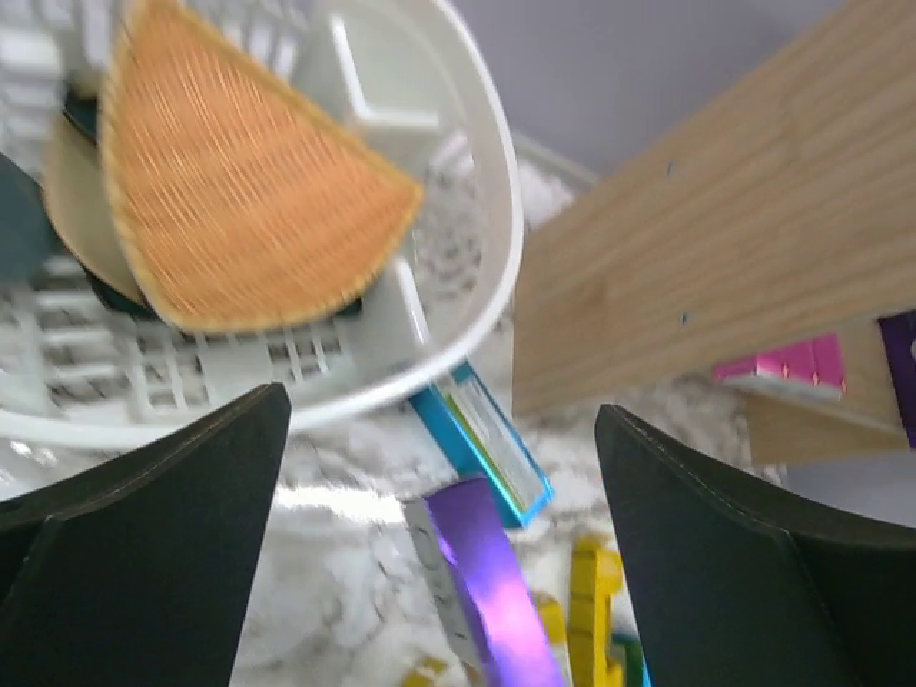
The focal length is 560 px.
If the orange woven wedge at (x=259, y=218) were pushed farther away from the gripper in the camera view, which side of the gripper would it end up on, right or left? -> Left.
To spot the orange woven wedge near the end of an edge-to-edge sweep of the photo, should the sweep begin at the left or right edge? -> Right.
